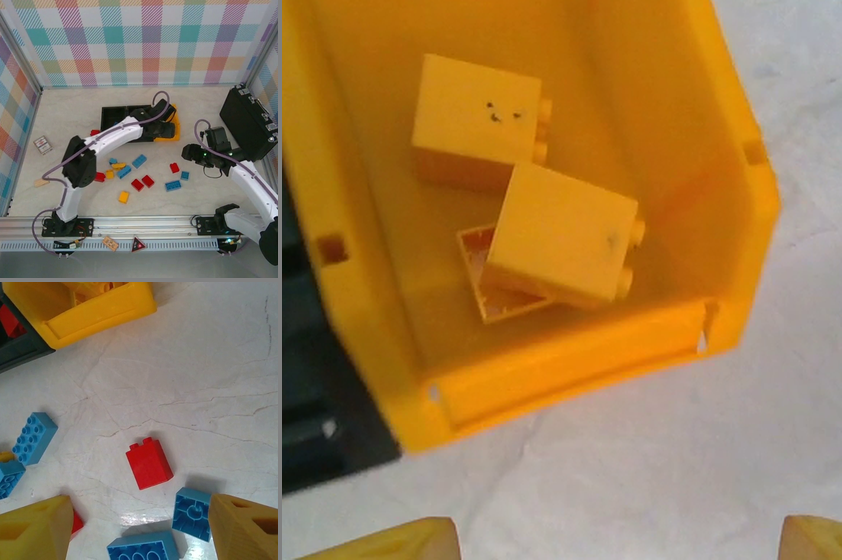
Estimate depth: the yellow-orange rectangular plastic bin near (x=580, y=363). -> The depth is 18.2 cm.
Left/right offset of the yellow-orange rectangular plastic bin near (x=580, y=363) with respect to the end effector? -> Close to 1.1 cm left.
